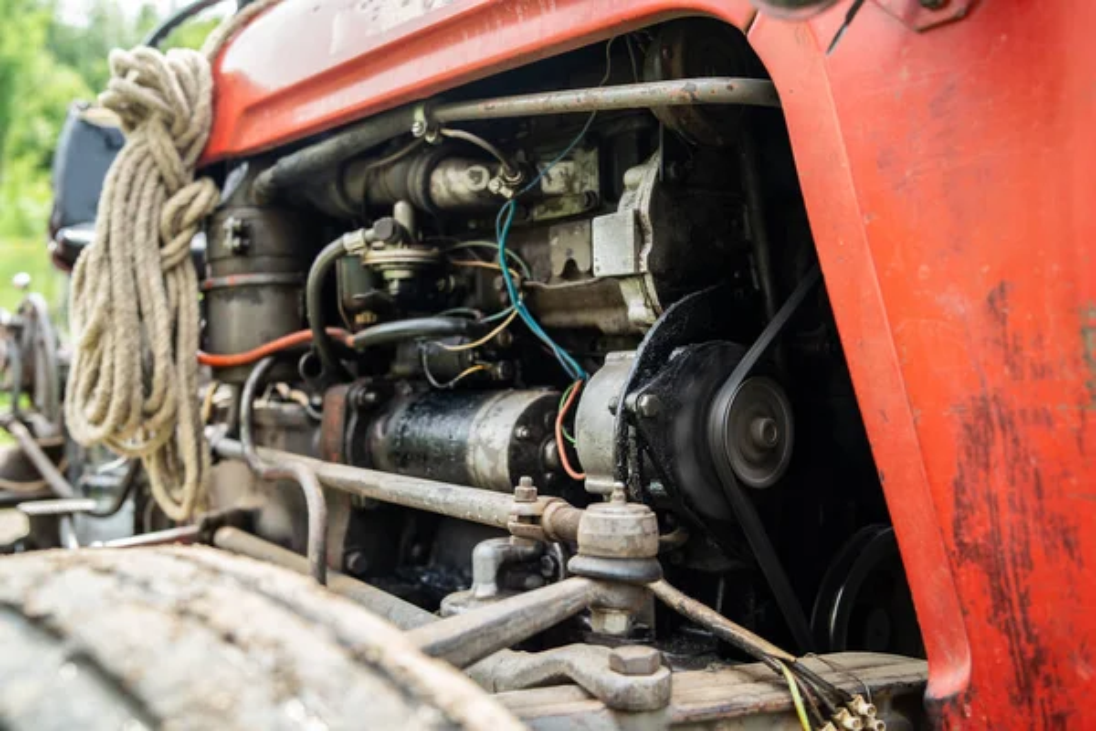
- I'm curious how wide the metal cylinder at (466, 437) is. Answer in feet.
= 0.3
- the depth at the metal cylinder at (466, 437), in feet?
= 5.5
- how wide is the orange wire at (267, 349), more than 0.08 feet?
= Nope.
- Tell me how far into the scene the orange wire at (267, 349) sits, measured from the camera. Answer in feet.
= 6.5
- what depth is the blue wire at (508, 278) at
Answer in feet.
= 5.5
